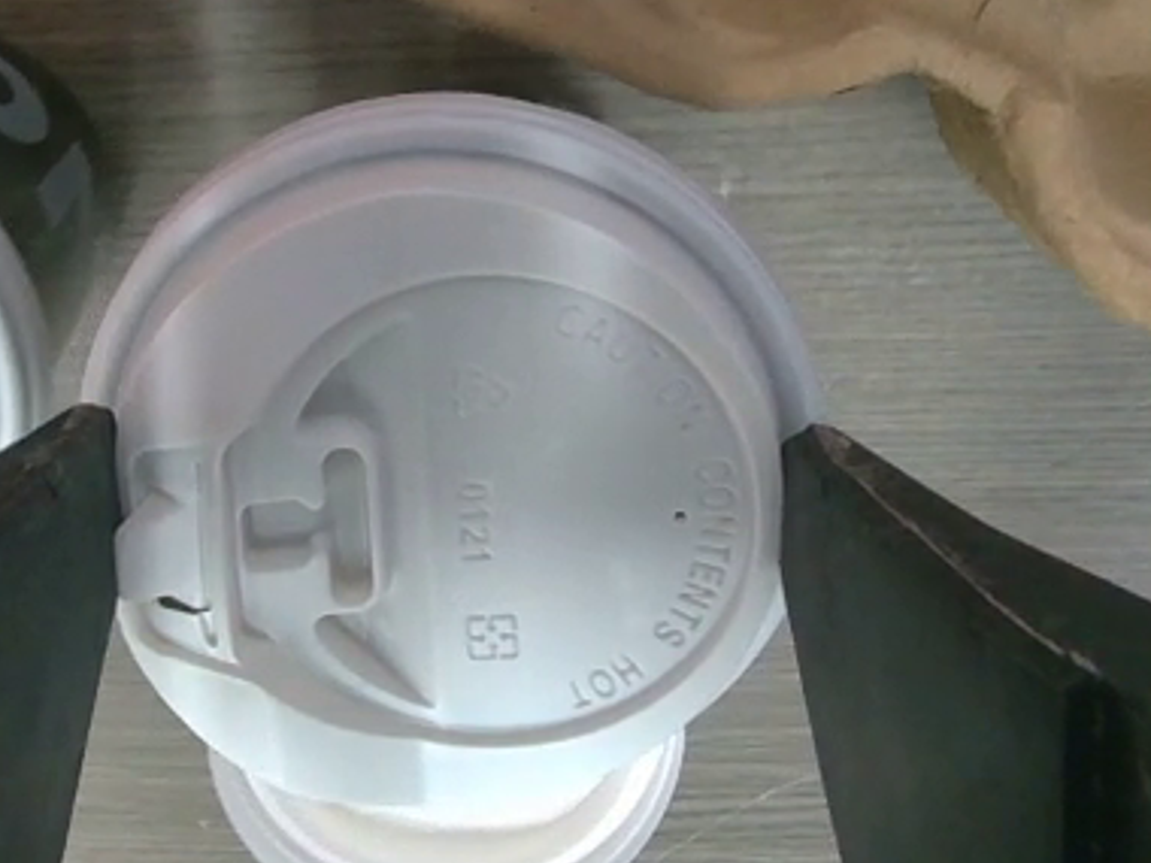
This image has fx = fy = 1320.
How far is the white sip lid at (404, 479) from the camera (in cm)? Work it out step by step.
Real span ≈ 8.1 cm
Edge pixels: (114, 301), (731, 679)
Span in pixels = √((731 − 114)² + (679 − 301)²) = 724 px
Distance from the camera = focal length × real span / span in pixels = 1320 × 8.1 / 724 = 14.8 cm
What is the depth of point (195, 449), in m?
0.141
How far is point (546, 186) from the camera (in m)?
0.138
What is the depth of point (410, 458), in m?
0.142
